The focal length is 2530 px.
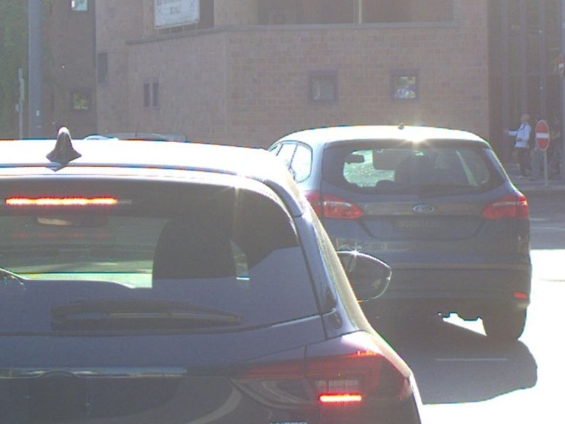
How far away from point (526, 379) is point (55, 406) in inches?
390

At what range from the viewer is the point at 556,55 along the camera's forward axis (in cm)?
7610

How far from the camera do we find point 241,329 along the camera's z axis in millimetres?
5410

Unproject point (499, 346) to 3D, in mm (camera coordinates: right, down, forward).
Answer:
(1445, 893, 16980)

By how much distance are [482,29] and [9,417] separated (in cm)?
6991

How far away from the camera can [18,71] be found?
77603 millimetres

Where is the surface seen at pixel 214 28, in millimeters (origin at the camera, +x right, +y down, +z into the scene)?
(-2096, -5634, 78045)

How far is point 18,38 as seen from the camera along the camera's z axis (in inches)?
3077

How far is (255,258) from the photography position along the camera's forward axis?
5.78 metres

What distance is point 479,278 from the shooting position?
1606 centimetres

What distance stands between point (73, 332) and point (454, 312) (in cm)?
1095

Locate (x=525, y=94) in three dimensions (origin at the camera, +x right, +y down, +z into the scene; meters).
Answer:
(7.17, -3.46, 74.97)

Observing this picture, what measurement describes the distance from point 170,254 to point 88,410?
41cm

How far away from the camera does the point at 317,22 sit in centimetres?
7463

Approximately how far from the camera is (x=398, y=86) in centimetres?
7470

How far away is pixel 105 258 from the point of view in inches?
224
